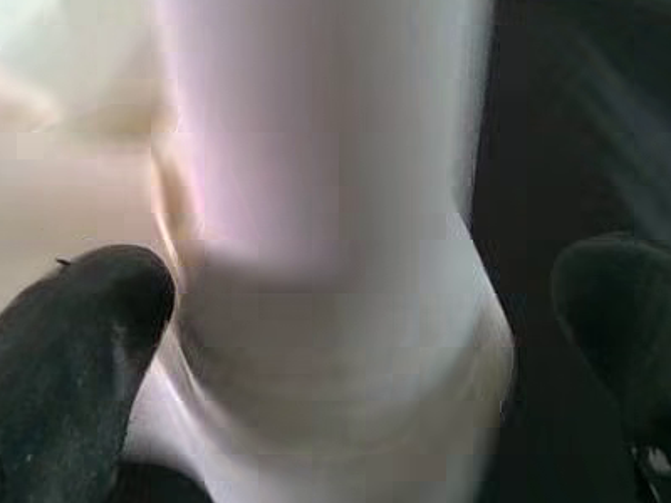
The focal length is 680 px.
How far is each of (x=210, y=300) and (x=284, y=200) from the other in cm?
2.2

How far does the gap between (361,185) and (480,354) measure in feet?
0.130

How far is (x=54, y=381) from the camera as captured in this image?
6.6cm

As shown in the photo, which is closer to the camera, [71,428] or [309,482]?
[71,428]

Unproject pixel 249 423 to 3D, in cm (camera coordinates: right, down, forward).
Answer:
(-1.2, 2.4, 9.5)

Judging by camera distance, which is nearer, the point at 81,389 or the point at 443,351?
the point at 81,389

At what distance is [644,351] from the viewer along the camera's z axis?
0.076 m

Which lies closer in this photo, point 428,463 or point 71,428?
point 71,428

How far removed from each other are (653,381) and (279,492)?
5.1 cm

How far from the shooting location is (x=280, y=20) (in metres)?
0.063

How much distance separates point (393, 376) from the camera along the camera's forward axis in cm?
9.2

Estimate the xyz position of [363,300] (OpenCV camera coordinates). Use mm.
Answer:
(3, 6, 86)

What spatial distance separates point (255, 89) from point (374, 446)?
0.170ft

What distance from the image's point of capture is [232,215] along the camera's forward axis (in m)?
0.080

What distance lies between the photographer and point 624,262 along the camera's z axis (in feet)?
0.273

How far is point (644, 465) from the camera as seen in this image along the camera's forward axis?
75mm

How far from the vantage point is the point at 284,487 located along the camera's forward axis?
9.6cm

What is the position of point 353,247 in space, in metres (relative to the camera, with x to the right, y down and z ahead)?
(0.002, -0.001, 0.081)

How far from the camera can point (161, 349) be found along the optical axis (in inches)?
3.93

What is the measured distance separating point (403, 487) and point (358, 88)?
0.189 feet
